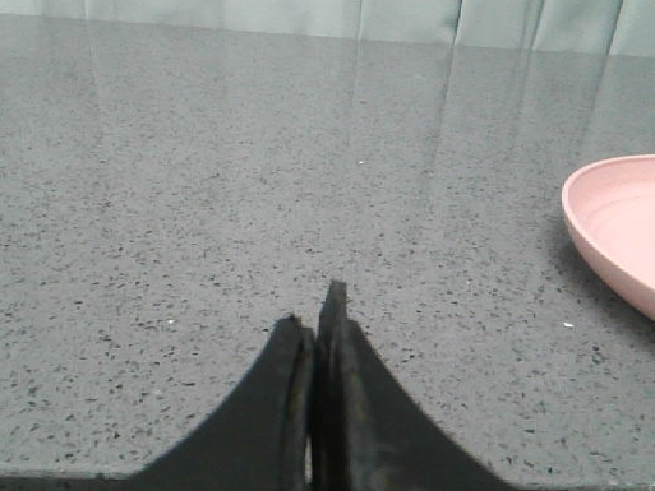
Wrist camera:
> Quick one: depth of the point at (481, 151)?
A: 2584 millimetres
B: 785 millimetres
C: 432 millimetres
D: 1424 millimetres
C
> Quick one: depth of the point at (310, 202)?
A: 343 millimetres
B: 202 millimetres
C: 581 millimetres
A
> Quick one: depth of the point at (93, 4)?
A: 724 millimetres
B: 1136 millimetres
A
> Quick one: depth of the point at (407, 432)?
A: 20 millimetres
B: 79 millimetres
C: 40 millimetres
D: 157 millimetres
B
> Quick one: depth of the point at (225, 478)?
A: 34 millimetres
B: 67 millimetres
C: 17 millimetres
B
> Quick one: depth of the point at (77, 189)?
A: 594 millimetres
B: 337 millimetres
B
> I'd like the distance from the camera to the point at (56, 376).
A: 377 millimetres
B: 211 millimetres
B
